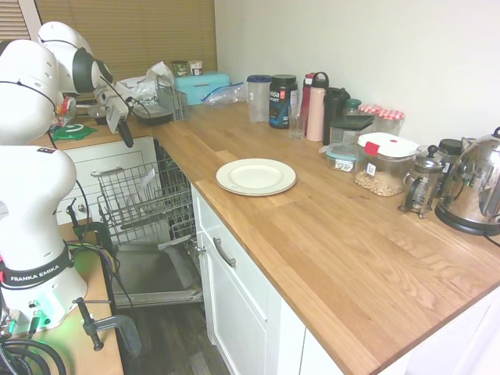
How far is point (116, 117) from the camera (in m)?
1.167
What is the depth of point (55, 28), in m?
0.773
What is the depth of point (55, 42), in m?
0.769
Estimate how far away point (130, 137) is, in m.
1.201
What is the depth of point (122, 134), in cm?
121.7
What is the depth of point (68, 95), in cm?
110.0
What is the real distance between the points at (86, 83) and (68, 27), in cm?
17.3
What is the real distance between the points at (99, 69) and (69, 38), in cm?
31.5
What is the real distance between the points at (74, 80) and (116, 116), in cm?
42.5
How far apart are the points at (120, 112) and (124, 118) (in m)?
0.062
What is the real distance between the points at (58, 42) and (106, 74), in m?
0.352
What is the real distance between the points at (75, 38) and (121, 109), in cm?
33.9
